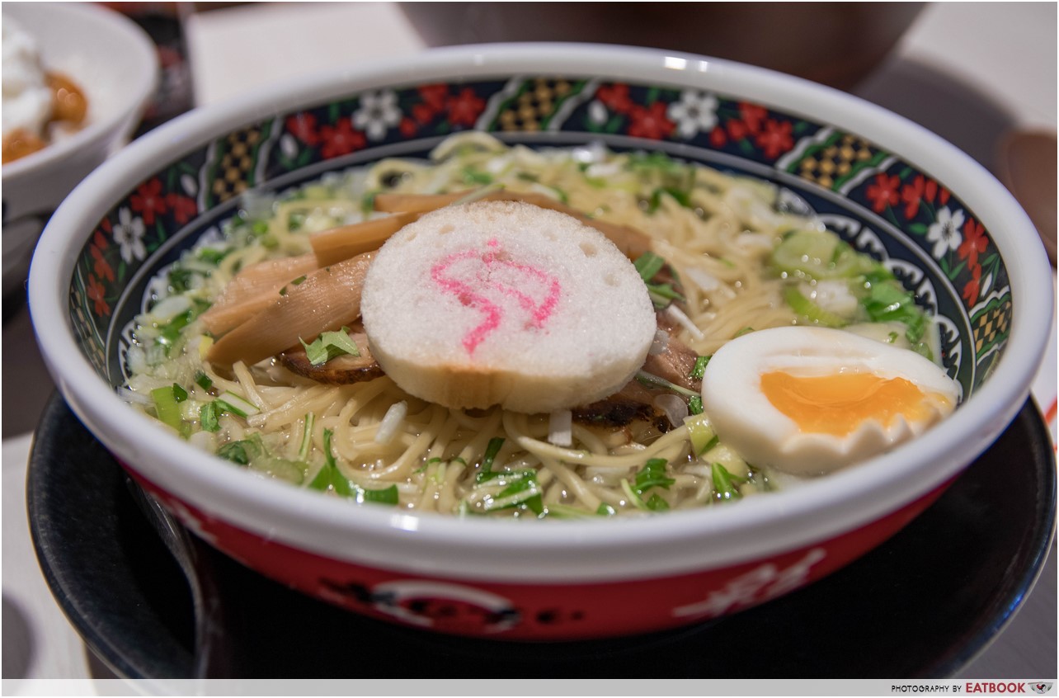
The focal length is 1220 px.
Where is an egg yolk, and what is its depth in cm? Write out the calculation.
Position in the image: (844, 400)
Edge pixels: (765, 396), (946, 400)
Size in the image = √((946 − 765)² + (400 − 396)²) = 181 px
Actual size ≈ 3.6 cm
Depth = focal length × actual size / size in the image = 1220 × 3.6 / 181 = 24.3 cm
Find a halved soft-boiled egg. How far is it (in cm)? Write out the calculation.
Position in the image: (821, 396)
Edge pixels: (702, 398), (958, 396)
Size in the image = √((958 − 702)² + (398 − 396)²) = 256 px
Actual size ≈ 5.2 cm
Depth = focal length × actual size / size in the image = 1220 × 5.2 / 256 = 24.8 cm
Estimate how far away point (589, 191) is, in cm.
33.5
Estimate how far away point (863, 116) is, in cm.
30.6
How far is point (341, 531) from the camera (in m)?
0.192
